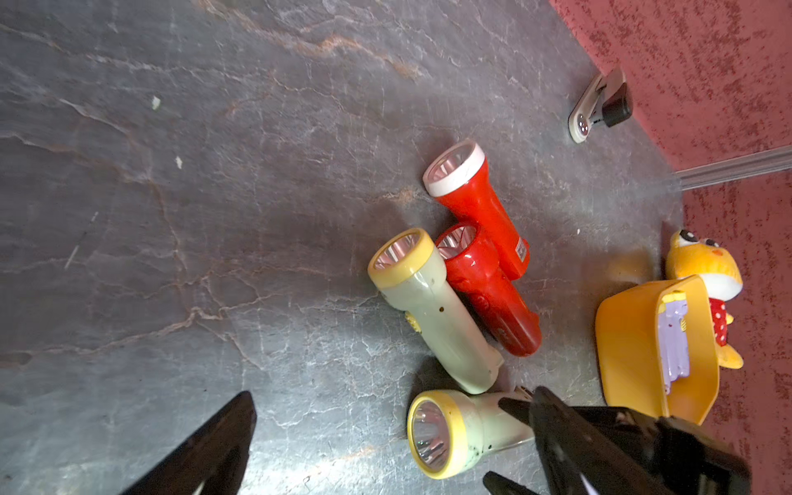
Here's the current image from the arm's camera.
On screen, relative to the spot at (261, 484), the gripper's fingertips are higher.
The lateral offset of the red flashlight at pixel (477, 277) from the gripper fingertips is 60mm to the right.
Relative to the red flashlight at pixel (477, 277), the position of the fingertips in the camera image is lower.
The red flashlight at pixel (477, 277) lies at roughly 197mm from the camera.
